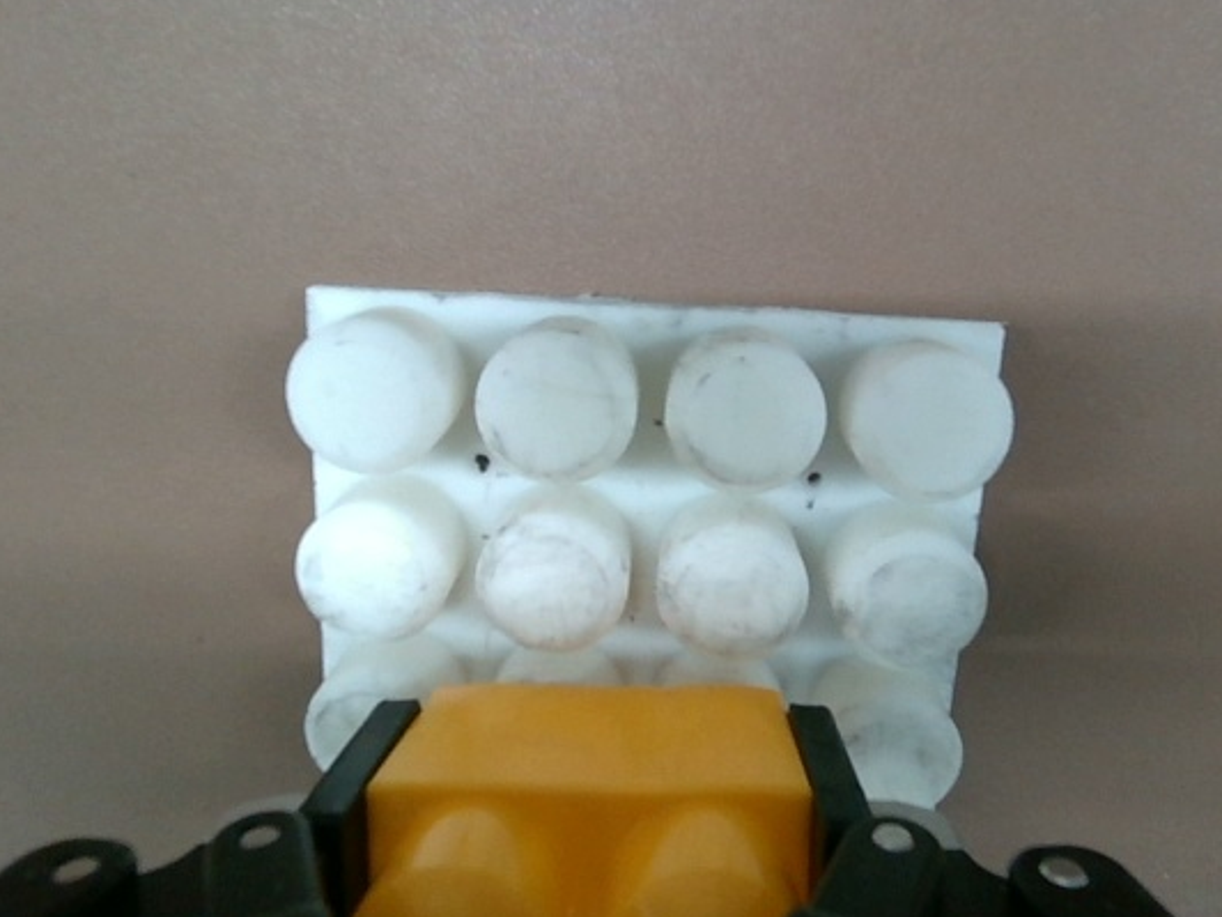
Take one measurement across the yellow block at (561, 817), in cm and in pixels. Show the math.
True size ~ 6.1 cm
Edges: (370, 817), (809, 817)
Size in the image = 809 - 370 = 439 px
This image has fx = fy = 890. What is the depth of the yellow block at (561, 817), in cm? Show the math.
Depth = focal length * true size / size in the image = 890 * 6.1 / 439 = 12.4 cm
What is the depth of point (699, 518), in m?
0.161
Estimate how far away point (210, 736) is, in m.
0.190
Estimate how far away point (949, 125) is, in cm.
15.8
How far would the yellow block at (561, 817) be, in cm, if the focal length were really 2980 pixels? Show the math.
Depth = focal length * true size / size in the image = 2980 * 6.1 / 439 = 41.4 cm
